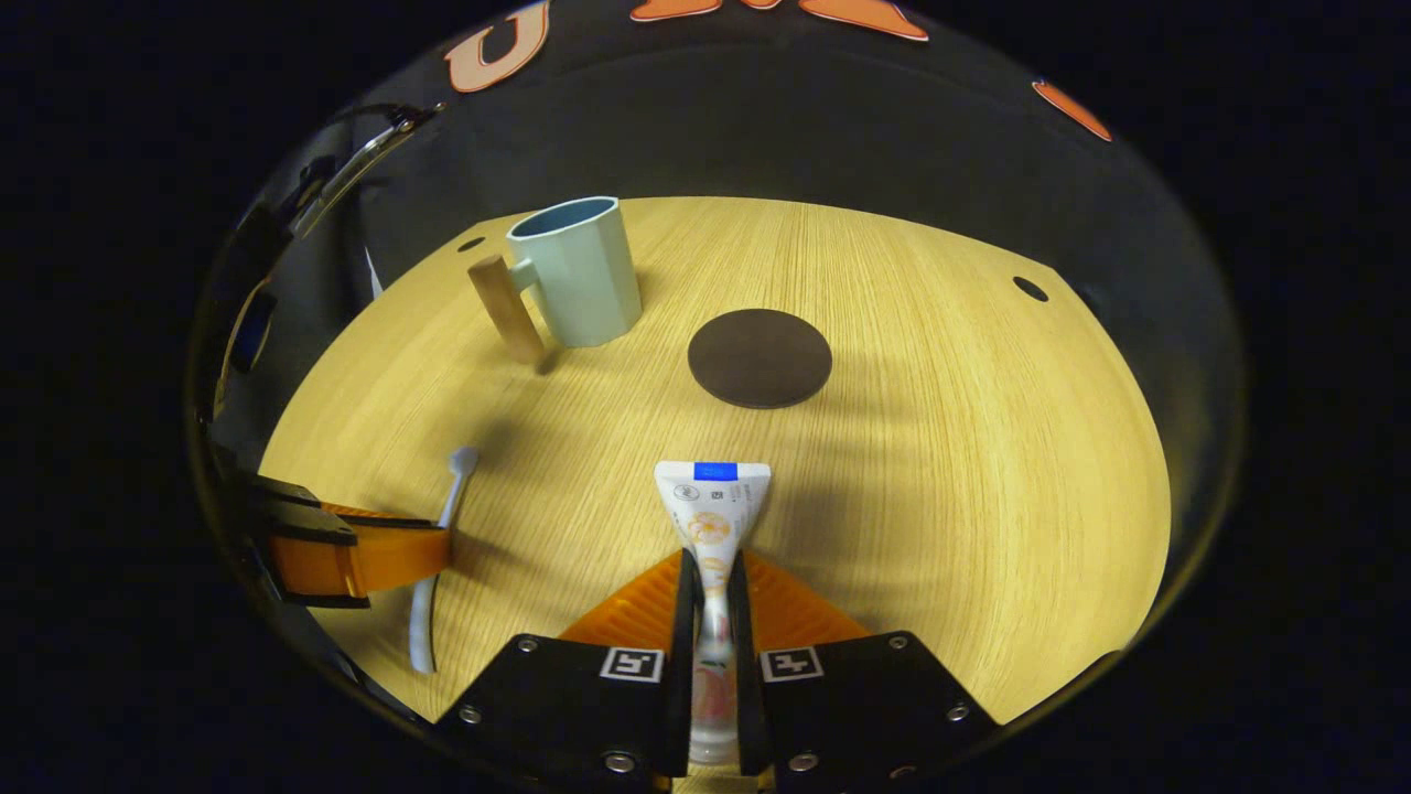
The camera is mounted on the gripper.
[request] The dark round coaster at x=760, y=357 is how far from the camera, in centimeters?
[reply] Looks like 20.5 centimeters.
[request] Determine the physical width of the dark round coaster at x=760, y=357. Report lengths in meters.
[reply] About 0.087 meters, judging by the image.
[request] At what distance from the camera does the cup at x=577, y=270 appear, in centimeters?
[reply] 17.8 centimeters.
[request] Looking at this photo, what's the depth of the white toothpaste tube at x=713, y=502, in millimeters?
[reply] Looks like 139 millimeters.
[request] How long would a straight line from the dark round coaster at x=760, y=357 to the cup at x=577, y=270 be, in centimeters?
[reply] Around 12.3 centimeters.
